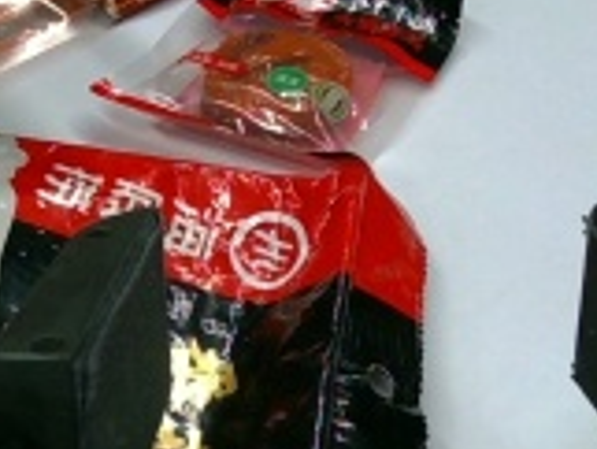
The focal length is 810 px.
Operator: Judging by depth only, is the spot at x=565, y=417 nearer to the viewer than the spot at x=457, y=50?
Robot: Yes.
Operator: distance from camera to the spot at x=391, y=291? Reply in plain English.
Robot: In camera coordinates, the spot at x=391, y=291 has a depth of 23.8 cm.
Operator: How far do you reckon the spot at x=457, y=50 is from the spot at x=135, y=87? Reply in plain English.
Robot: A string stretched from the spot at x=457, y=50 to the spot at x=135, y=87 would measure 14.9 cm.
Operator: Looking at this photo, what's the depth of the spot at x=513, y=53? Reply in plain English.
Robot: The spot at x=513, y=53 lies at roughly 36.8 cm from the camera.
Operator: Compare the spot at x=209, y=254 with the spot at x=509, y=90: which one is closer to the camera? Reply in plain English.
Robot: Of the two, the spot at x=209, y=254 and the spot at x=509, y=90, the one nearest the camera is the spot at x=209, y=254.
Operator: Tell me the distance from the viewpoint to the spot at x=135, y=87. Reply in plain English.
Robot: In camera coordinates, the spot at x=135, y=87 has a depth of 31.8 cm.
